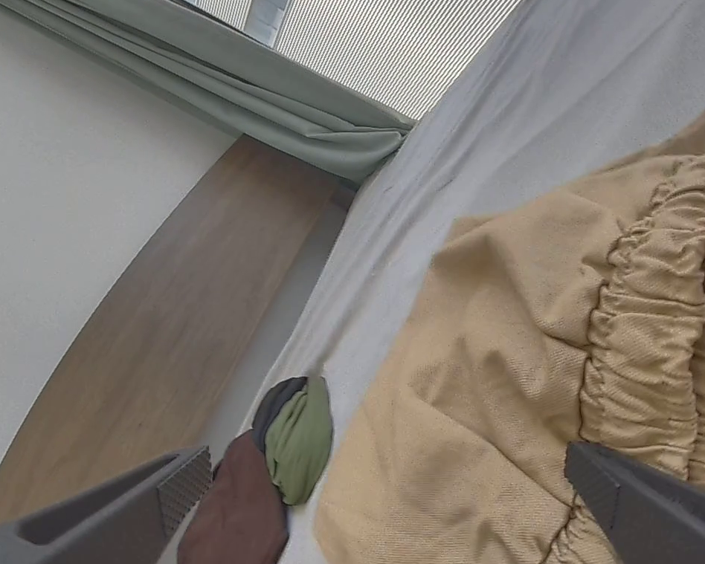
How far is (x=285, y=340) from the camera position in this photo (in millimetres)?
1061

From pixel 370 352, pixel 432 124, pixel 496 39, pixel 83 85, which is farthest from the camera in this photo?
pixel 83 85

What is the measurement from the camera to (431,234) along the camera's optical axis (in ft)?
1.372

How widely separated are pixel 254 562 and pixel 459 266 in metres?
0.356

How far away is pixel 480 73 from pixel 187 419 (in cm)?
100.7

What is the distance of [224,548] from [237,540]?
2.5 cm

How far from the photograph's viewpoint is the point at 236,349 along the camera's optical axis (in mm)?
993

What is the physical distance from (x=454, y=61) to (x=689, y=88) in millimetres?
969

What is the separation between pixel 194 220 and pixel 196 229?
0.105 ft

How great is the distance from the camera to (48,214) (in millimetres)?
961

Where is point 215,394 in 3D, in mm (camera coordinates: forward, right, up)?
(926, -343, -280)

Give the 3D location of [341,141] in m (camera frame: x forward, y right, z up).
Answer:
(1.139, -0.037, 0.429)

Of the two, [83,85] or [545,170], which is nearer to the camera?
[545,170]

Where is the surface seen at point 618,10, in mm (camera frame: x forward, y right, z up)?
(247, 235, 242)

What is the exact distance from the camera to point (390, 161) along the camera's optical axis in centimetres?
107.2

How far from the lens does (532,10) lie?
543 mm

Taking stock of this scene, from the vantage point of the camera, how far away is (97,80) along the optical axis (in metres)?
1.196

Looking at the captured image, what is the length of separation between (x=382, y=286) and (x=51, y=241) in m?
1.008

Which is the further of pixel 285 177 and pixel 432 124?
pixel 285 177

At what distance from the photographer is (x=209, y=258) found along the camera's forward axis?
1072 mm

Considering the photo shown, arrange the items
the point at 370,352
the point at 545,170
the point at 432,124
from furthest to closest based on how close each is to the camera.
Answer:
the point at 432,124 > the point at 370,352 > the point at 545,170

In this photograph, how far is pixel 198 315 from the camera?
99.2 centimetres
